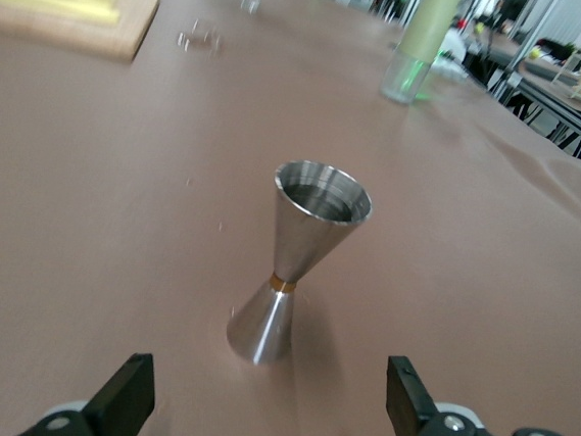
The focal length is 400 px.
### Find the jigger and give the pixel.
(300, 260)

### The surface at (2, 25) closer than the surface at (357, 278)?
no

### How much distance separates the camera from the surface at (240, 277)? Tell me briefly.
Roughly 0.281 m.

